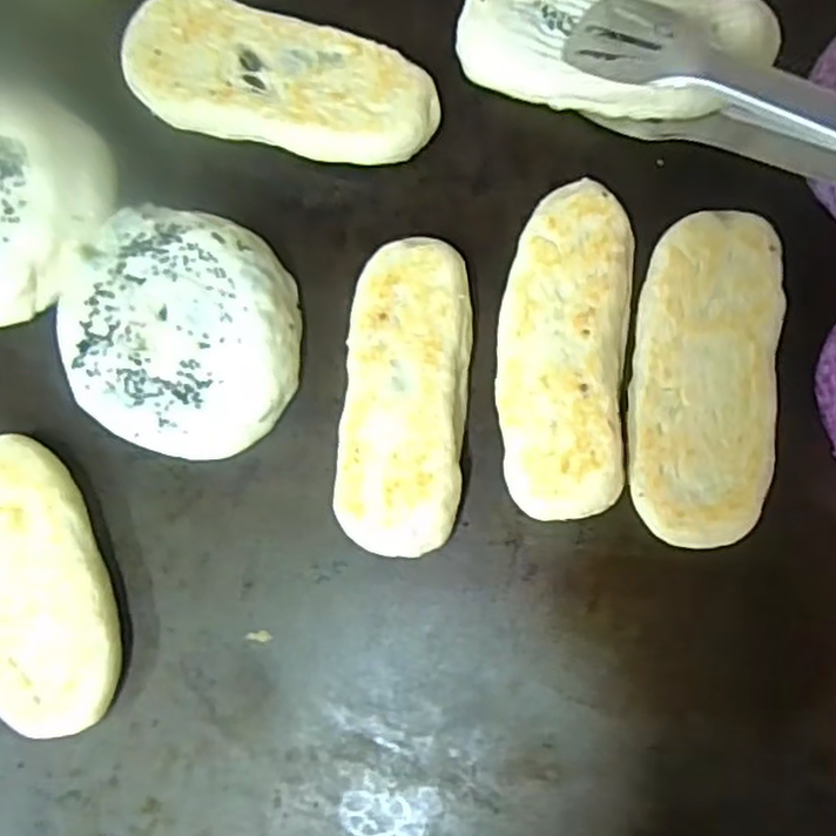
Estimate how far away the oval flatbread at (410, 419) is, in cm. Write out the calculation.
Opposite edges: (420, 238), (390, 558)
True span ~ 15.6 cm
Apparent span = sqrt((420 - 390)**2 + (558 - 238)**2) = 321 px
Focal length ~ 790 px
Distance from the camera = focal length * true span / apparent span = 790 * 15.6 / 321 = 38.4 cm
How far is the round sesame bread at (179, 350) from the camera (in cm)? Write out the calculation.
Opposite edges: (177, 209), (177, 460)
True span ~ 12.5 cm
Apparent span = 460 - 209 = 251 px
Distance from the camera = focal length * true span / apparent span = 790 * 12.5 / 251 = 39.3 cm
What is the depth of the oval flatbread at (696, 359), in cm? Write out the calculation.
Opposite edges: (715, 210), (692, 550)
True span ~ 16.2 cm
Apparent span = sqrt((715 - 692)**2 + (550 - 210)**2) = 341 px
Distance from the camera = focal length * true span / apparent span = 790 * 16.2 / 341 = 37.5 cm
